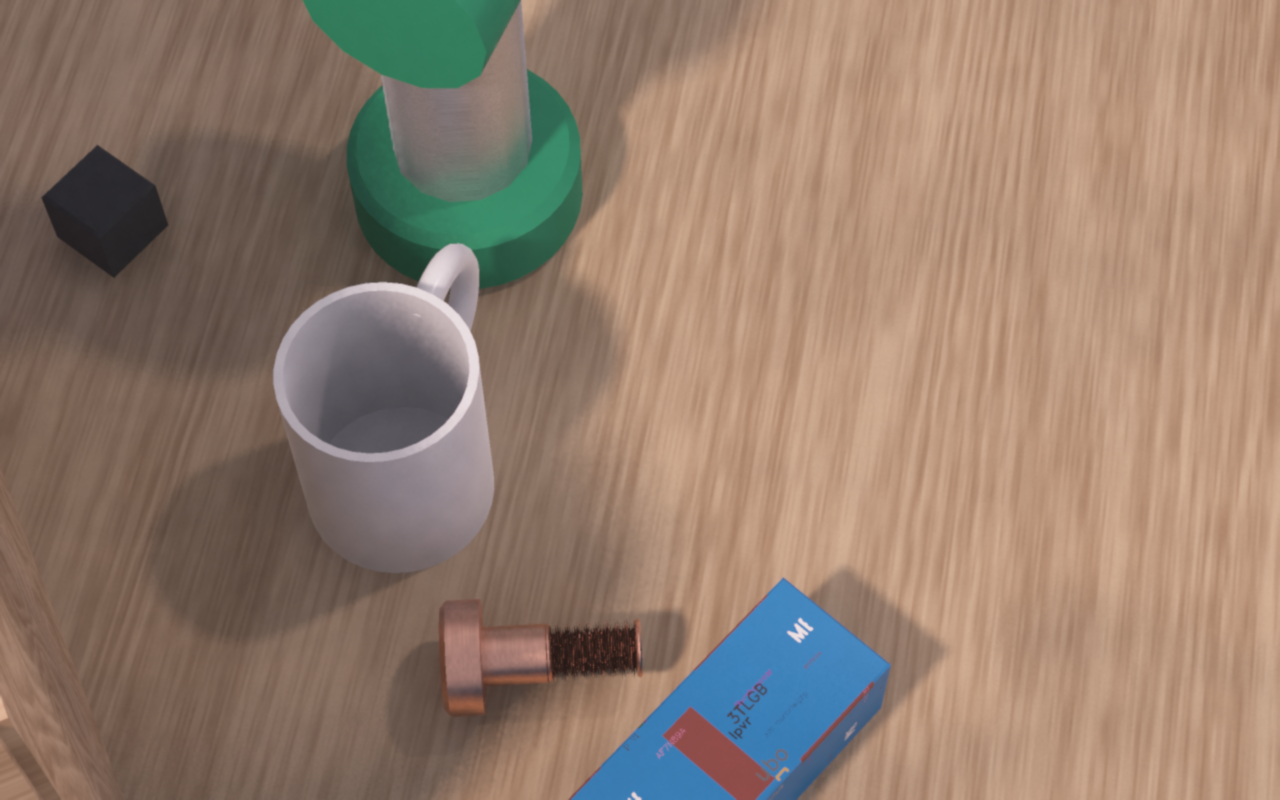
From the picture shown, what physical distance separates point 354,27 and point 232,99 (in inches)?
6.69

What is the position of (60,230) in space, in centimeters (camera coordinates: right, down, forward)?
(-21.1, -6.2, 87.6)

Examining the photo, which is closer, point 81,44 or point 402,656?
point 402,656

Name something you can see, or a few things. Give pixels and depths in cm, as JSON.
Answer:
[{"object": "cube", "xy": [105, 211], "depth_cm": 85.7}]

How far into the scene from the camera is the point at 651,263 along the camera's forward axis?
0.880 metres

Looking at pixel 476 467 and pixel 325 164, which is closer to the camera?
pixel 476 467

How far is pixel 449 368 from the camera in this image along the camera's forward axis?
31.81 inches

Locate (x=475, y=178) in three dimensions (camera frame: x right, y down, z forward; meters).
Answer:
(-0.057, -0.077, 0.840)

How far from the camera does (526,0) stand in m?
0.937

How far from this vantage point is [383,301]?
2.570 ft

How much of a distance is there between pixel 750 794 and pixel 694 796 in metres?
0.017

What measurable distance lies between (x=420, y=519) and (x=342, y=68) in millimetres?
217

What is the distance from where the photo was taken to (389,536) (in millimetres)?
796

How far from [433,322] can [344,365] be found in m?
0.043

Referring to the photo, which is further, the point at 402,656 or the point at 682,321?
the point at 682,321

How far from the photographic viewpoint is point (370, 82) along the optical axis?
919 mm

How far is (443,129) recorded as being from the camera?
0.812m

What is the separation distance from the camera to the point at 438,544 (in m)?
0.810
